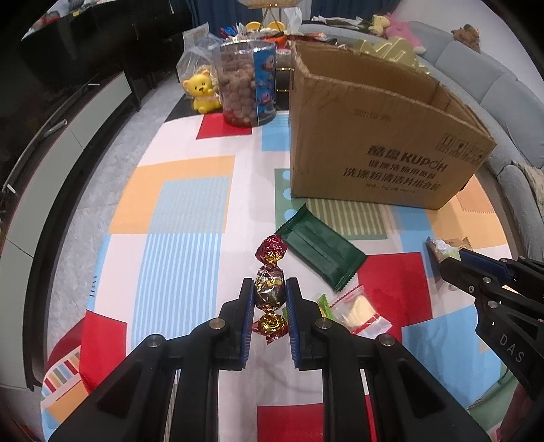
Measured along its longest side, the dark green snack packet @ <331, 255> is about 9.0 centimetres.
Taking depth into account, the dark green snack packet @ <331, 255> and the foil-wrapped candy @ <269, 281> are 11.2 centimetres apart.
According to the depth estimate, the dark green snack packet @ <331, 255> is 20.6 centimetres from the camera.
